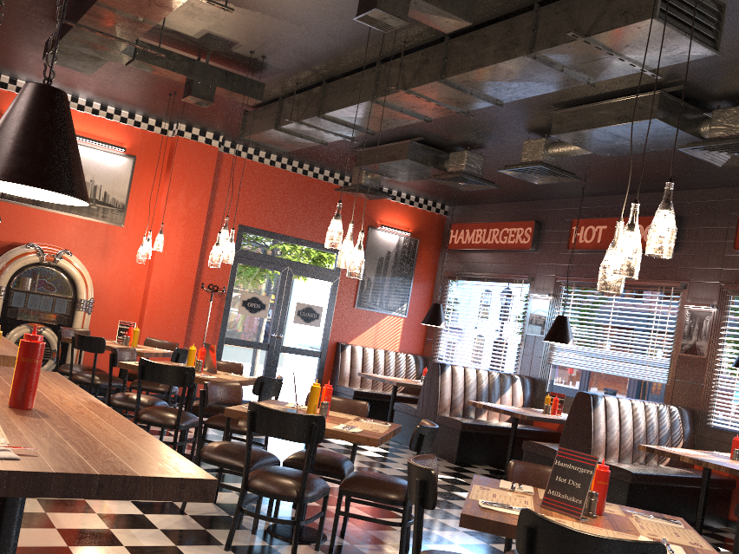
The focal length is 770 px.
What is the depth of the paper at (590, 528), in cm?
287.8
